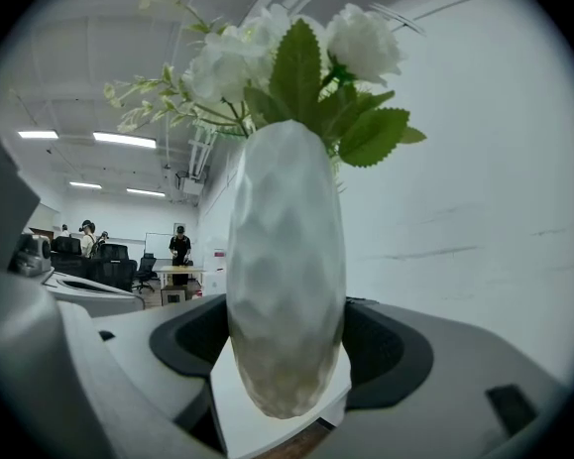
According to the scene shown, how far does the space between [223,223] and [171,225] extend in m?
4.795

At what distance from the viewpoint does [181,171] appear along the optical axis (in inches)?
138.73

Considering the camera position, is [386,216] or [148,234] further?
[148,234]

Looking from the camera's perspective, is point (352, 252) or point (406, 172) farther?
point (352, 252)

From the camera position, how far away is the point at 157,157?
10.477 feet

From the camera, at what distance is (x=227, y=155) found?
2.547 meters

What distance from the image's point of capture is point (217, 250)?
2039 millimetres

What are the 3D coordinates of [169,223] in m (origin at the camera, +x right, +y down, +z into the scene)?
(-4.909, -0.214, 5.282)

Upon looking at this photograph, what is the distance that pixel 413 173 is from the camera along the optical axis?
42.7 centimetres

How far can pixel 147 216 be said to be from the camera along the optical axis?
4.760m

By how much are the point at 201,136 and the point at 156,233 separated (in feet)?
17.091

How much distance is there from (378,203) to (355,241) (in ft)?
0.595

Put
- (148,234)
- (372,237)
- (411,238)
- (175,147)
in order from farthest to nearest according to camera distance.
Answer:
(148,234) > (175,147) > (372,237) > (411,238)

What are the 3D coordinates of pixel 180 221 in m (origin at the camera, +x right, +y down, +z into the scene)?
(-4.525, -0.311, 5.600)

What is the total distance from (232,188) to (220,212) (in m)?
0.692

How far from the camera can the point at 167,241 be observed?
5.188 m

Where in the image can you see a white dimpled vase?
(286, 269)

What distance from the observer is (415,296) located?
402 mm
